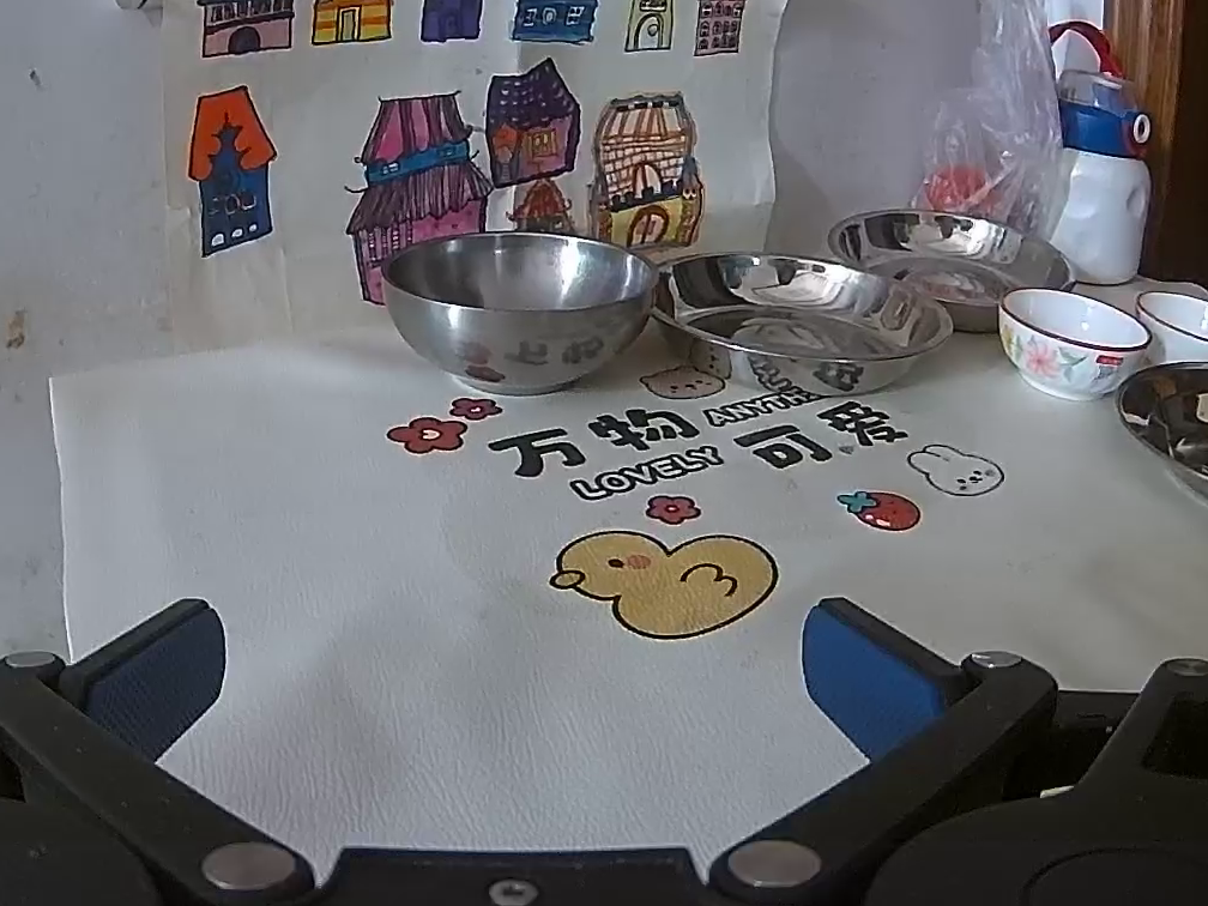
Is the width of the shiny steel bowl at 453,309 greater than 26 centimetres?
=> No
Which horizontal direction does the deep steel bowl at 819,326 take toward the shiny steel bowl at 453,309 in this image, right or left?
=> left
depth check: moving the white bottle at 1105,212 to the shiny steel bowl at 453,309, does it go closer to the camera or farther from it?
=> closer
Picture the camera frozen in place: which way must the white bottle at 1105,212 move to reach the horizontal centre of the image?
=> left
